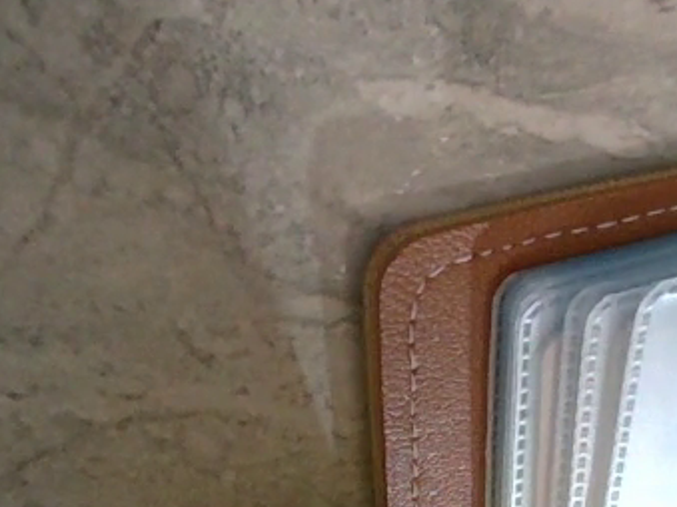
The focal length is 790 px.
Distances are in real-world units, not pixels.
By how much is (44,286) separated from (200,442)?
23 millimetres

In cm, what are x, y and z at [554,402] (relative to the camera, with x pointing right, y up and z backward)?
(2.2, -1.6, -8.1)

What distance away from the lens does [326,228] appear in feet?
0.23

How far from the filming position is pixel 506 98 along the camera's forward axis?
7.2 centimetres

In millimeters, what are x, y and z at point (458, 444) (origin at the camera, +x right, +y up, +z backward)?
(13, -21, -84)

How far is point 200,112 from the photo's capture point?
63 millimetres

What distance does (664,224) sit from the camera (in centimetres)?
8.0

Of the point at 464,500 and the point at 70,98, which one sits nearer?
the point at 70,98

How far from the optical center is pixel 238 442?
3.08 inches

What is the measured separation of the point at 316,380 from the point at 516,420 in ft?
0.07

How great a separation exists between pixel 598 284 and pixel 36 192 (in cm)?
5.1

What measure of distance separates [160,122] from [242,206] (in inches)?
0.40

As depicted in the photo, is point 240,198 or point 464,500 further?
point 464,500

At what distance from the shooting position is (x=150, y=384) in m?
0.07

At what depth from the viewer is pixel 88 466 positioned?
73 mm

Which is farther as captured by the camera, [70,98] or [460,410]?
[460,410]

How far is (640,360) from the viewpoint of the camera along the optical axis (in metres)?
0.08

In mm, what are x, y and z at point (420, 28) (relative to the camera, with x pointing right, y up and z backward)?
(7, 19, -66)

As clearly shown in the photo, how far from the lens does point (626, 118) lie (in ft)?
0.26
